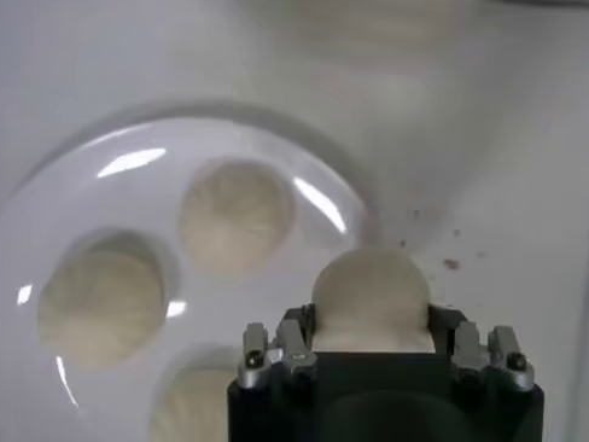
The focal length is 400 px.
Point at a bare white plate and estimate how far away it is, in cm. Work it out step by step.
Pixel: (111, 187)
Endpoints: (43, 168), (204, 356)
Span in the image = √((204 − 43)² + (356 − 168)²) = 248 px
Physical span ≈ 20.1 cm
Distance = focal length × physical span ÷ span in the image = 400 × 20.1 ÷ 248 = 32.4 cm
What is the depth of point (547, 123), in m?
0.42
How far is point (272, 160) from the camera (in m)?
0.33
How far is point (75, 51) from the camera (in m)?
0.32
